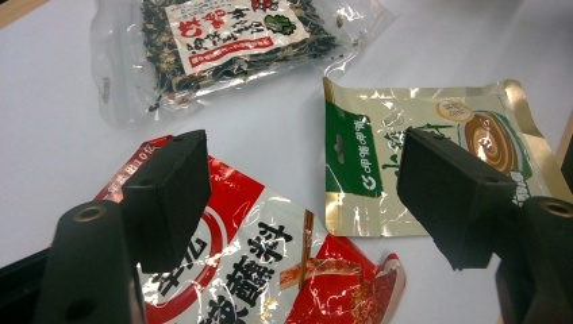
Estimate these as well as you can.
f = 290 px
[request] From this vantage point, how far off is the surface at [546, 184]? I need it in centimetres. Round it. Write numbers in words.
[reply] Twenty-two centimetres.
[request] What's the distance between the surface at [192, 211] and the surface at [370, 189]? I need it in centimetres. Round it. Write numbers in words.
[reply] Sixteen centimetres.
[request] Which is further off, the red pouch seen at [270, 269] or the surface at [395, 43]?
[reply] The surface at [395, 43].
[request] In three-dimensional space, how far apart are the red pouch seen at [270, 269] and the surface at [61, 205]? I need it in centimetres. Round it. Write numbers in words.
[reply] Sixteen centimetres.
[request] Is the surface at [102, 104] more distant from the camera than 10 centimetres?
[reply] Yes.
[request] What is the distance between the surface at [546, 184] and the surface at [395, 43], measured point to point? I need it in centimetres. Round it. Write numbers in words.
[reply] Eighteen centimetres.
